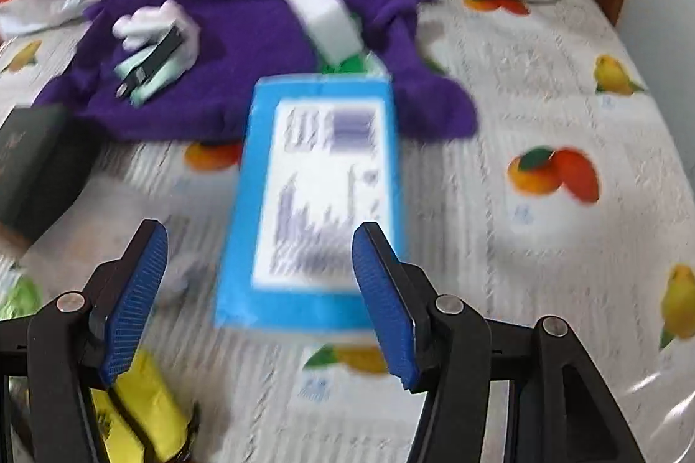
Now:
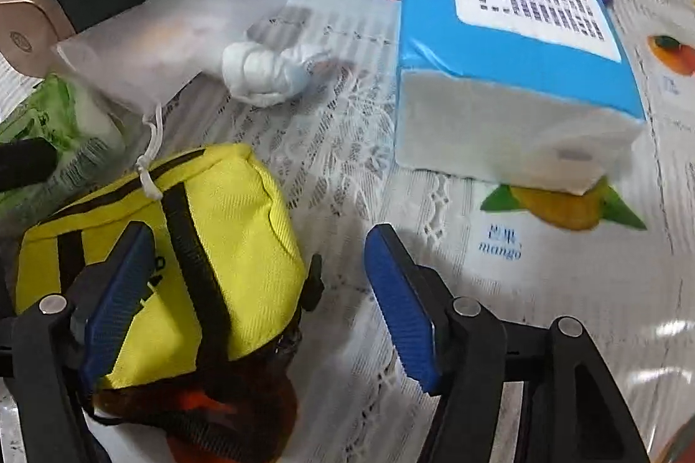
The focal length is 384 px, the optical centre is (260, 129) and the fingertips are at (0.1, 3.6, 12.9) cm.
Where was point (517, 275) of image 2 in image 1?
[323, 411]
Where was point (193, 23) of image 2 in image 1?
[112, 231]
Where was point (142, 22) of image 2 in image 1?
[76, 225]
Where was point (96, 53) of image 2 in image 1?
[48, 263]
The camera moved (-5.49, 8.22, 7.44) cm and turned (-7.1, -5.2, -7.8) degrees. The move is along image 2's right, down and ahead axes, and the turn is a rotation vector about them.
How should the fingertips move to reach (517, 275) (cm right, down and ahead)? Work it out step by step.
Same point in image 1: (323, 411)
Lens distortion: too large to triangulate
Depth: about 10.3 cm
Right of the camera: about 8.8 cm
Down from the camera: about 5.0 cm
From the fingertips = (right, down, depth) - fingertips = (8.8, 5.0, 10.3) - (0.1, 3.6, 12.9) = (8.7, 1.4, -2.6) cm
If I closed now, would that point be between the fingertips? no
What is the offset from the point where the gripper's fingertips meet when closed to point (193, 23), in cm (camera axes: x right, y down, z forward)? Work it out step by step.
Same point in image 1: (112, 231)
Lens distortion: too large to triangulate
Depth: about 19.1 cm
Right of the camera: about -3.4 cm
Down from the camera: about -5.5 cm
From the fingertips = (right, down, depth) - fingertips = (-3.4, -5.5, 19.1) - (0.1, 3.6, 12.9) = (-3.5, -9.1, 6.2) cm
If I closed now, would that point be between the fingertips? no
